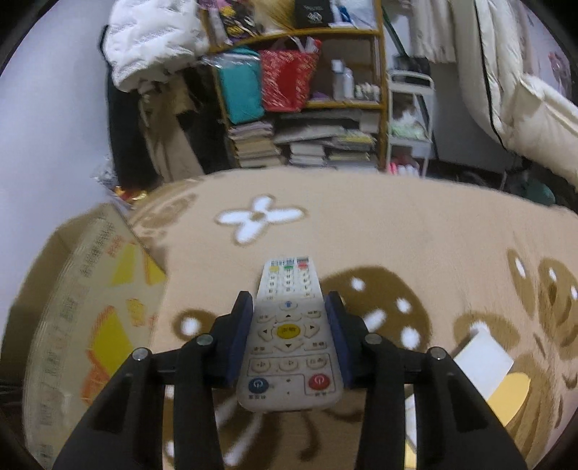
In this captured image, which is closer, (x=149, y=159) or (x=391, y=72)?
(x=391, y=72)

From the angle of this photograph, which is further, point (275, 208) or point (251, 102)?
point (251, 102)

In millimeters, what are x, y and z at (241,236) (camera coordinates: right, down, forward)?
(-54, -3, 253)

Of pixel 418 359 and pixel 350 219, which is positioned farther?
pixel 350 219

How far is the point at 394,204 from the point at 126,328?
32.4 cm

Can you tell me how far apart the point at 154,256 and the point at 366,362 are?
0.905ft

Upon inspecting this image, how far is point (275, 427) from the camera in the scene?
11.4 centimetres

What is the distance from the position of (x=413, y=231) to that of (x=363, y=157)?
0.821m

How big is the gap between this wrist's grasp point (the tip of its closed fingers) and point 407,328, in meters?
0.105

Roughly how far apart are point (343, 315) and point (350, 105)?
2.956 ft

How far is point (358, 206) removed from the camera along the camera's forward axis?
0.269 meters

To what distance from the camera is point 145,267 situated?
0.187 m

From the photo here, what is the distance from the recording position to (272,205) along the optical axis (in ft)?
0.961

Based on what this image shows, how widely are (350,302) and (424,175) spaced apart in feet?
3.143

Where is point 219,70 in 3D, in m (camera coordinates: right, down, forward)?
(-0.271, -0.658, 0.653)

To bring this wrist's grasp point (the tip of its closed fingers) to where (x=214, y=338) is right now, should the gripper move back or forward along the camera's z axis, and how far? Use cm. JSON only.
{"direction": "back", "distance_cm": 5.3}

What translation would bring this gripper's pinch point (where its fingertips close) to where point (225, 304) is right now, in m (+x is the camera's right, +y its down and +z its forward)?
(-0.058, 0.023, 0.062)

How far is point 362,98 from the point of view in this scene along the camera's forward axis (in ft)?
2.564

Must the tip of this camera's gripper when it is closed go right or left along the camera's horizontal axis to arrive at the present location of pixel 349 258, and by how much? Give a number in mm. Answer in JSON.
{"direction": "right", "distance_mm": 59}

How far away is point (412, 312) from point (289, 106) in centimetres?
81.4

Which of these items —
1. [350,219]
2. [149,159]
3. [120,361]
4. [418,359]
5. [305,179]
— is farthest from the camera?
[149,159]

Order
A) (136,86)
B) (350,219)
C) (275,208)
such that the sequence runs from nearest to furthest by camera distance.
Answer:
(350,219)
(275,208)
(136,86)

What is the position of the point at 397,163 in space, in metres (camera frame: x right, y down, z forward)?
(0.529, -0.369, 0.946)

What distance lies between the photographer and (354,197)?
286mm

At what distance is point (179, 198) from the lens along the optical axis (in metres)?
0.374

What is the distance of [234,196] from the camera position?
1.076 ft

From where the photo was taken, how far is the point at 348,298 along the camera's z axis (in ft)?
0.596
